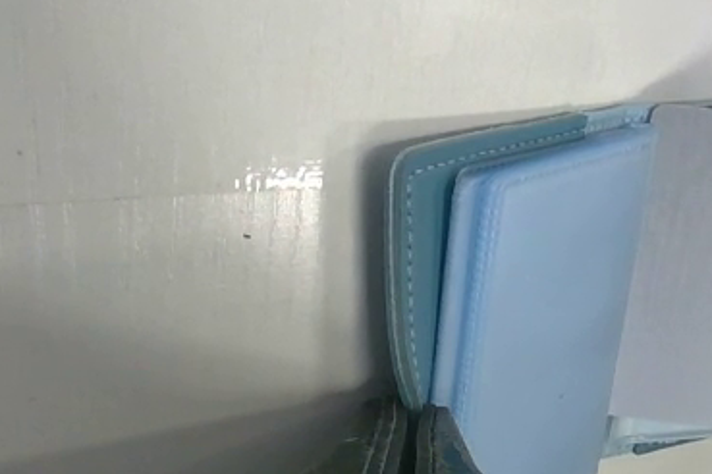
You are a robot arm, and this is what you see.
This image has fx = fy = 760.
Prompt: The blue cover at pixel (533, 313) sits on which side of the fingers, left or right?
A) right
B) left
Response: A

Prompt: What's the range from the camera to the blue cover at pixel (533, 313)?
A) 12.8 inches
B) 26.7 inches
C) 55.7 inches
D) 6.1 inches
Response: D

